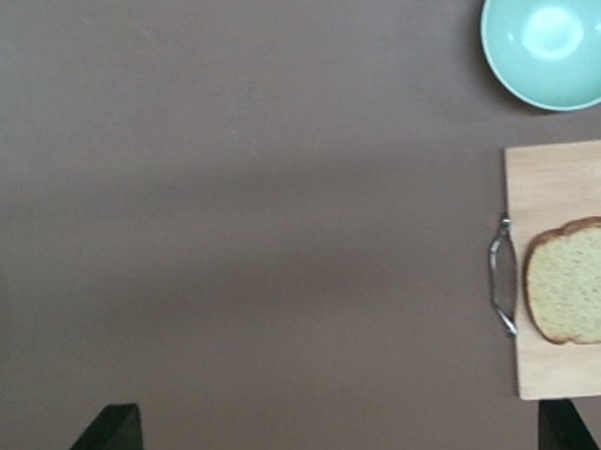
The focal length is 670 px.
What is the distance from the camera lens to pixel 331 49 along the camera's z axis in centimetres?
58.0

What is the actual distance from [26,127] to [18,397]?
26.4 centimetres

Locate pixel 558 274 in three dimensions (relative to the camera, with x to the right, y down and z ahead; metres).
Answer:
(0.231, 0.045, 0.583)

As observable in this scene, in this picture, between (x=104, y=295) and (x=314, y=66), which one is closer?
(x=314, y=66)

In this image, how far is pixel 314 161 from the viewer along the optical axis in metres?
0.605

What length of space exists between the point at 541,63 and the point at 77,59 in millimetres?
410

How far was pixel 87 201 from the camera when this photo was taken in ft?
2.119

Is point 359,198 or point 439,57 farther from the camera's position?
point 359,198

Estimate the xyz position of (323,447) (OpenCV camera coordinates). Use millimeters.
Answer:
(24, 213, 666)

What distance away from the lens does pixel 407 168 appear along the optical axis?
0.594 metres

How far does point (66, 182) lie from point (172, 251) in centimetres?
11.5

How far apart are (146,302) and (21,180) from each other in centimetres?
16.0

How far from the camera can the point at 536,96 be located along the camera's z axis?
20.82 inches

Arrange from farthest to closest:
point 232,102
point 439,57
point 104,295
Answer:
point 104,295 > point 232,102 > point 439,57

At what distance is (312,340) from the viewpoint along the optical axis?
643 mm

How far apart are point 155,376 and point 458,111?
0.380 m

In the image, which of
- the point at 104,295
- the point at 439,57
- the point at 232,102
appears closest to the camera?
the point at 439,57

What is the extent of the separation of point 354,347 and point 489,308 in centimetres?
13.1

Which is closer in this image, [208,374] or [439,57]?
[439,57]

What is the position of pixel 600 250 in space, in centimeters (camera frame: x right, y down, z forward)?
(26.6, 2.3, 57.2)

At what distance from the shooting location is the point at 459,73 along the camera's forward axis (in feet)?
1.862

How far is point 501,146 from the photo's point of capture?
22.70 inches

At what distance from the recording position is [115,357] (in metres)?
0.677
